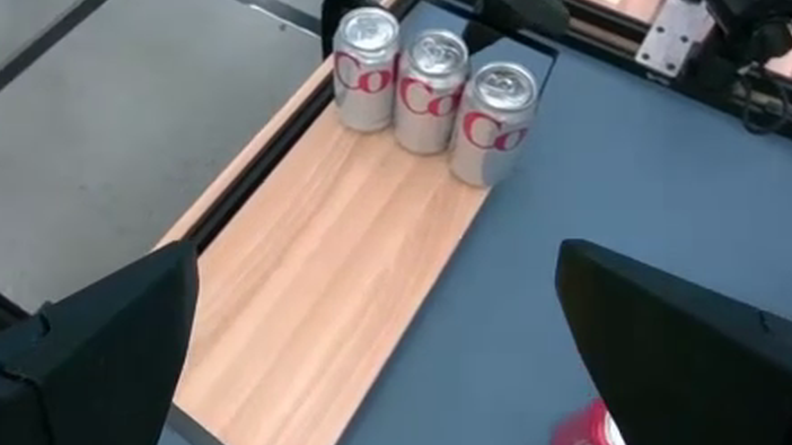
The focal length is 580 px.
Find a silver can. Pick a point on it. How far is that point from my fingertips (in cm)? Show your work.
Where the fingertips would meet: pixel (377, 267), depth ≈ 11.0 cm
Silver can: pixel (500, 97), depth ≈ 50.8 cm
Forward = object depth - fingertip depth = 50.8 - 11.0 = 39.8 cm
Right of the fingertips ≈ 14.4 cm
Down from the fingertips ≈ -7.9 cm
Straight-line distance = √(forward² + right² + down²) = √(39.8² + 14.4² + (-7.9)²) = 43.1 cm
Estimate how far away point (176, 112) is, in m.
1.838
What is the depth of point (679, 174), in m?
0.653
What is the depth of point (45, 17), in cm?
208.6
